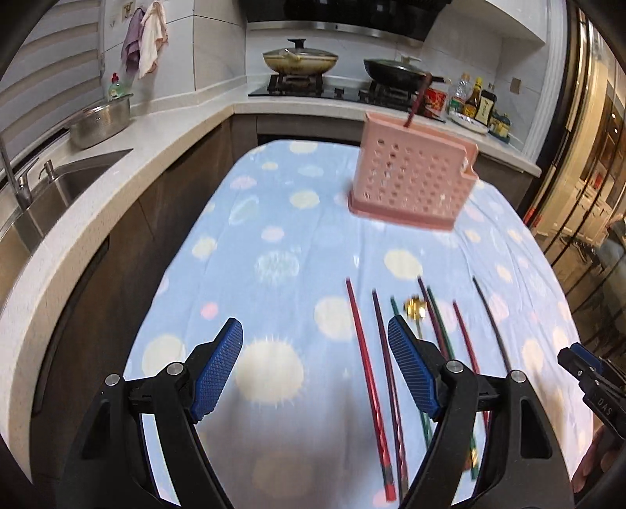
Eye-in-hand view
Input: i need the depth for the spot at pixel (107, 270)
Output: ~27.6 cm
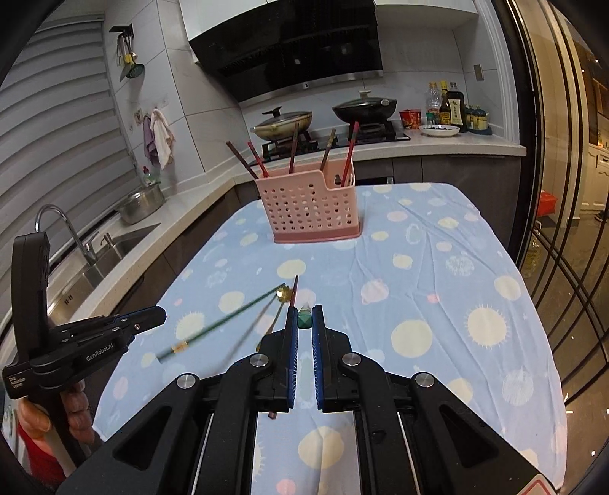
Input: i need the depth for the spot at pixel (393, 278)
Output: ~34.3 cm
